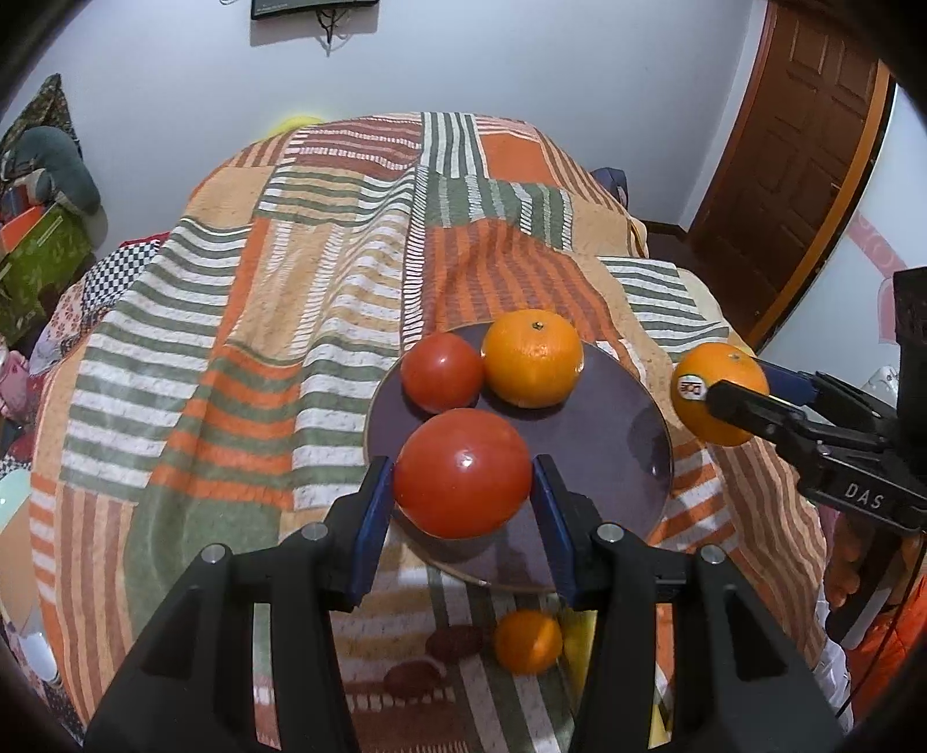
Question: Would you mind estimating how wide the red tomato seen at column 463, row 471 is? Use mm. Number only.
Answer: 44

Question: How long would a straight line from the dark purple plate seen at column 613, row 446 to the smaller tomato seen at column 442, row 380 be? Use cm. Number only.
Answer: 11.8

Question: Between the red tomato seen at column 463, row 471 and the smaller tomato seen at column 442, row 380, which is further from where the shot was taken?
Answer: smaller tomato

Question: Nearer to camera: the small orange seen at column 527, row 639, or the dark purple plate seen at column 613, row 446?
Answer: small orange

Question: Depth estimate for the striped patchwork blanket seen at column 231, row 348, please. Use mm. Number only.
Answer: 210

